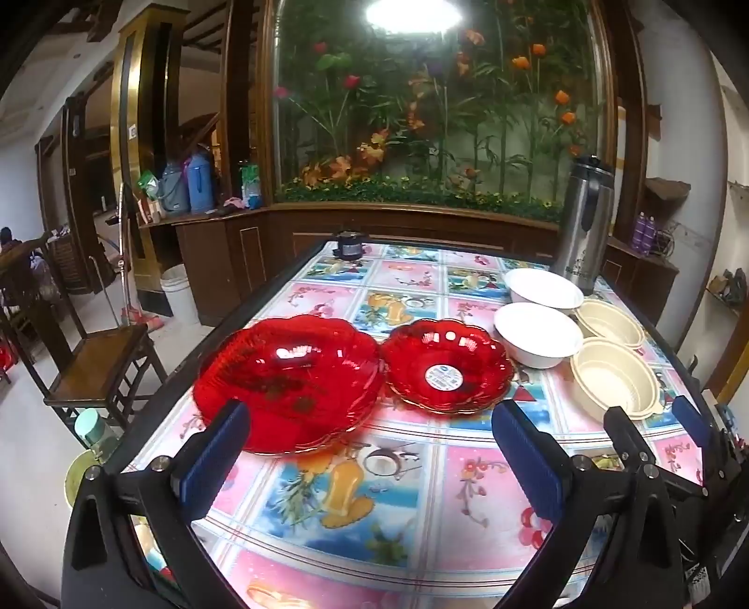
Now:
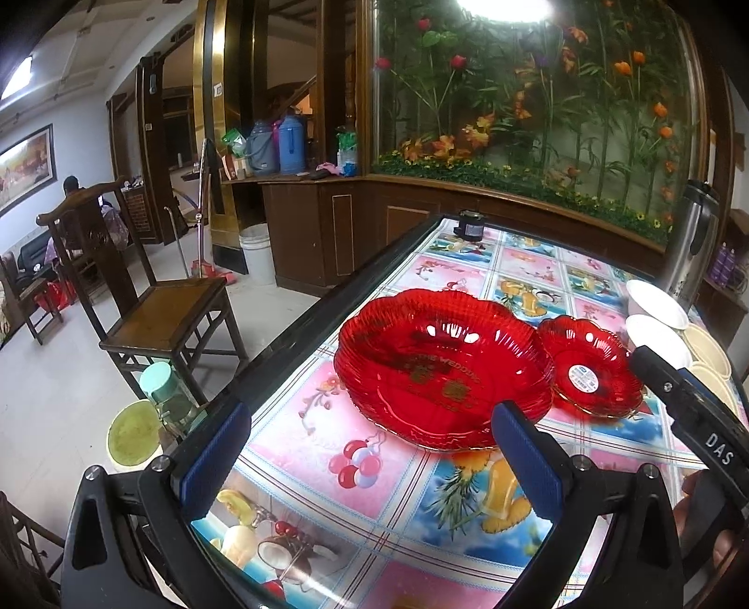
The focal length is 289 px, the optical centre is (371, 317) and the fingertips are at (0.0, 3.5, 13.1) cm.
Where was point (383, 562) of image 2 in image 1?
[237, 550]
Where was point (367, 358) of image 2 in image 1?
[227, 384]
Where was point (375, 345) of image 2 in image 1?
[235, 373]
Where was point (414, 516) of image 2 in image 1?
[262, 512]
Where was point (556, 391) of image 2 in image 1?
[404, 393]
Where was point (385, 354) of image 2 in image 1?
[245, 380]
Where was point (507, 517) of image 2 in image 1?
[347, 514]
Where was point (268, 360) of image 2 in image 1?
[160, 396]
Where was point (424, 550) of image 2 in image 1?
[270, 541]
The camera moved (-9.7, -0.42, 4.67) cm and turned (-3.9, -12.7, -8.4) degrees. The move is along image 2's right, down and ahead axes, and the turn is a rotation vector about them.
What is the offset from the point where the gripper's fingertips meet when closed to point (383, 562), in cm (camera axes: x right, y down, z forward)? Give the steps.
In image 1: (237, 550)
Lens distortion: too large to triangulate
Depth by eye ≈ 13.7 cm
Right of the camera ≈ 0.8 cm
Down from the camera ≈ 15.9 cm
From the fingertips = (right, down, depth) − fingertips = (0.8, 15.9, 13.7) − (0.0, 3.5, 13.1) = (0.8, 12.4, 0.6) cm
Would the fingertips close on that exact spot? no
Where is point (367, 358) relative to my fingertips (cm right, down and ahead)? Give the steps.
In image 1: (227, 384)
Lens distortion: too large to triangulate
Depth by eye ≈ 27.7 cm
Right of the camera = (x − centre x) × depth ÷ focal length = (367 − 371) × 27.7 ÷ 289 = -0.4 cm
Down from the camera = (y − centre y) × depth ÷ focal length = (358 − 317) × 27.7 ÷ 289 = 3.9 cm
From the fingertips = (right, down, depth) − fingertips = (-0.4, 3.9, 27.7) − (0.0, 3.5, 13.1) = (-0.4, 0.4, 14.6) cm
Would the fingertips close on that exact spot? no
